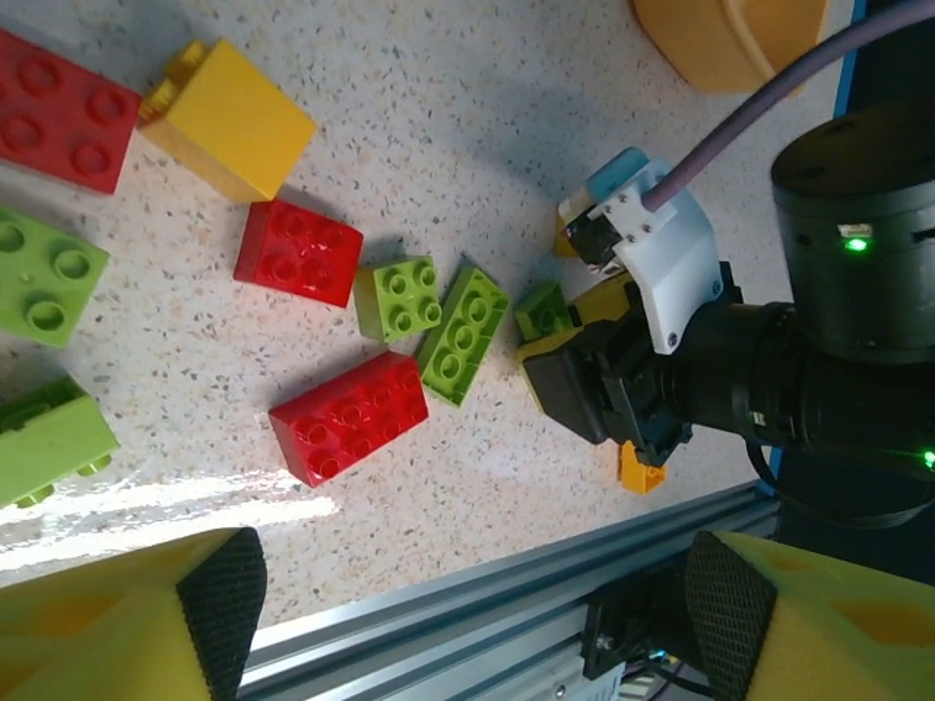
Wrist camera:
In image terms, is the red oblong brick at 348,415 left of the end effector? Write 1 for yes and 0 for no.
1
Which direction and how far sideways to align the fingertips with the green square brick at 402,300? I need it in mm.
Probably 32 mm left.
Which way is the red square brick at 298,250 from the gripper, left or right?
left
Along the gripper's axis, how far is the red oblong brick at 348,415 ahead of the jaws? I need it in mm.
126 mm along the approach axis.
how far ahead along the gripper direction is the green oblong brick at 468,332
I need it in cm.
Around 19.2 cm to go.
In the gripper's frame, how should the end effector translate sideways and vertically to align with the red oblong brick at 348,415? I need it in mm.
The in-plane displacement from the gripper axis to the red oblong brick at 348,415 amounts to 52 mm left and 56 mm down.
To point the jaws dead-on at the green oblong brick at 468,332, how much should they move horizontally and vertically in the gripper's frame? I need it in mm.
Move the gripper 4 mm left and 49 mm down.
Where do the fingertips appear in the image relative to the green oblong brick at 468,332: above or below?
In the image, the fingertips are below the green oblong brick at 468,332.
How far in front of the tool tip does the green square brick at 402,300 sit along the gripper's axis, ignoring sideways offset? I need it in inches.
About 6.2 in.
